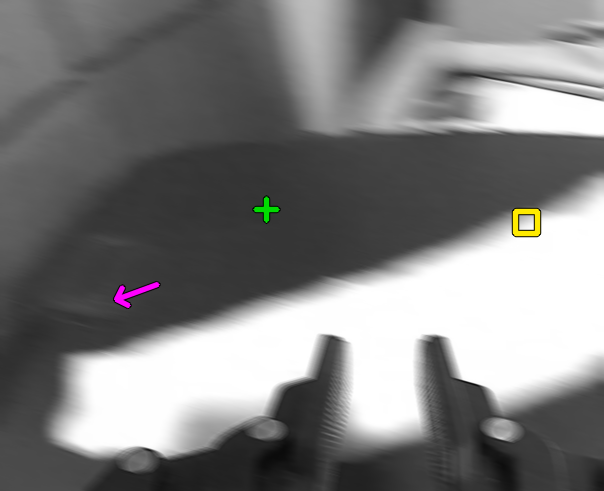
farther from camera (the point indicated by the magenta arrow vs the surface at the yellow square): The point indicated by the magenta arrow.
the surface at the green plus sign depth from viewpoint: 42.9 cm.
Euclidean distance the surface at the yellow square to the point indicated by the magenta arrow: 38.6 cm.
